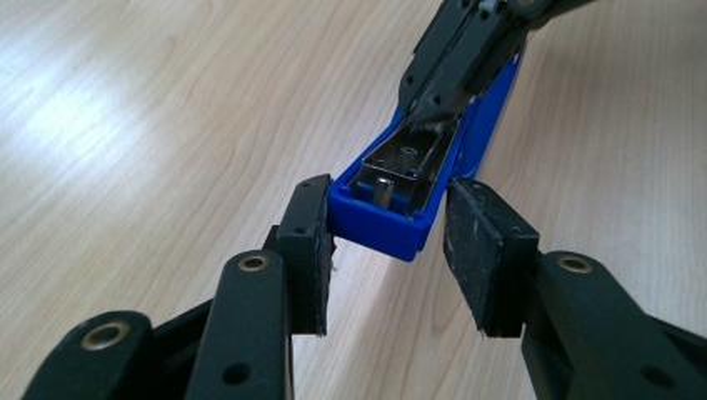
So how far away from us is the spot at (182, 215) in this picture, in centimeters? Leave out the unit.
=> 17.9
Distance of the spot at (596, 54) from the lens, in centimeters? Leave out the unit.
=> 21.6
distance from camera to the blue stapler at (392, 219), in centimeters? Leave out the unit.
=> 8.5
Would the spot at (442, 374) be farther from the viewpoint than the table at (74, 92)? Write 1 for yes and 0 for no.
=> 0
